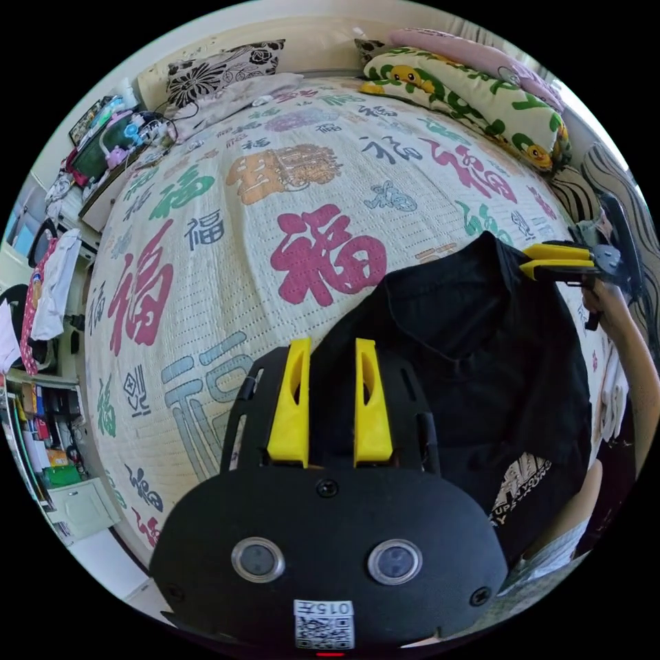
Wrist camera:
Input: depth of the surface at x=193, y=318
(in inches)
Output: 8.0 in
Input: please estimate depth for the surface at x=481, y=419
(in inches)
Output: 6.8 in
Input: distance the surface at x=333, y=297 and the surface at x=193, y=318
(in inches)
Output: 6.9 in
Input: How far would I have to move to get from the surface at x=487, y=314 to the surface at x=331, y=326 in a straight line (inches)?
Output: 7.4 in
Input: Estimate how far from the lens the surface at x=333, y=297 is. (in inches)
Output: 8.1 in
